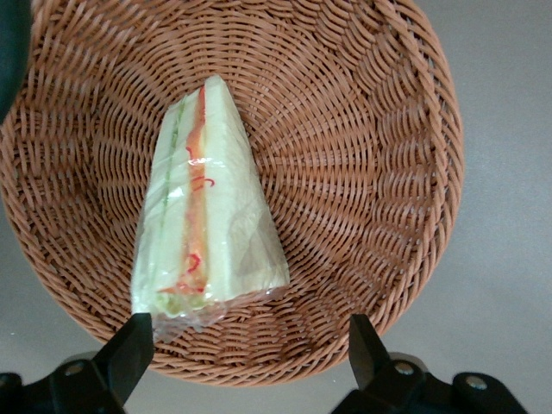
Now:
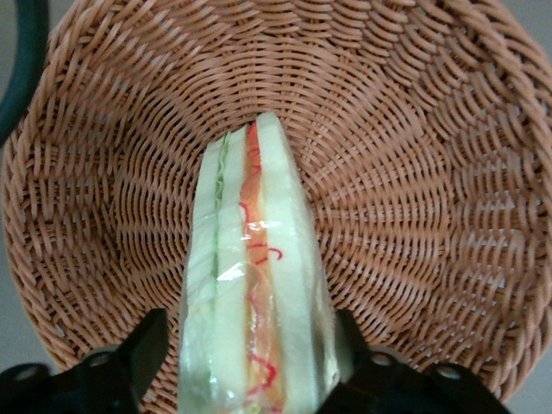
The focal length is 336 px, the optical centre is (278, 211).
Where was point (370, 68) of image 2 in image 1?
[303, 35]
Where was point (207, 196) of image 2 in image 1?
[164, 146]
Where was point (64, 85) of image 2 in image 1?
[41, 58]
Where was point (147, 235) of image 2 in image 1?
[124, 189]
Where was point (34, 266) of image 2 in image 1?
[27, 215]
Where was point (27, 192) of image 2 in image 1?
[17, 152]
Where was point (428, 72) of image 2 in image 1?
[346, 36]
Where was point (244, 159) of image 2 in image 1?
[194, 115]
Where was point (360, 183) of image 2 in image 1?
[297, 133]
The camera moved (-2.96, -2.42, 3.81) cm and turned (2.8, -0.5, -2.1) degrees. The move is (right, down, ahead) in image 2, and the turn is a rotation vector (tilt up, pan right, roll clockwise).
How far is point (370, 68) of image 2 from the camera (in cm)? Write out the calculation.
Match in image 1: (303, 35)
Lens distortion: small
Corrected for the turn = (303, 35) rotated by (-2.8, 0.5, 2.1) degrees = (311, 56)
Disparity in x = 311 - 370 = -59 px
Pixels from centre = 311 - 278 = 33 px
Depth = (focal length × move right - pixels from centre × move ahead) / disparity = (336 × (-2.96) - 33 × 3.81) / (-59) = (-994.56 - 125.73) / (-59) = -1120.29 / (-59) = 19.0 cm
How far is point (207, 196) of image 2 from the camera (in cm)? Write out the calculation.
Match in image 1: (164, 146)
Lens distortion: small
Corrected for the turn = (164, 146) rotated by (-2.8, 0.5, 2.1) degrees = (170, 159)
Disparity in x = 170 - 207 = -37 px
Pixels from centre = 170 - 278 = -108 px
Depth = (focal length × move right - pixels from centre × move ahead) / disparity = (336 × (-2.96) - (-108) × 3.81) / (-37) = (-994.56 - (-411.48)) / (-37) = -583.08 / (-37) = 15.8 cm
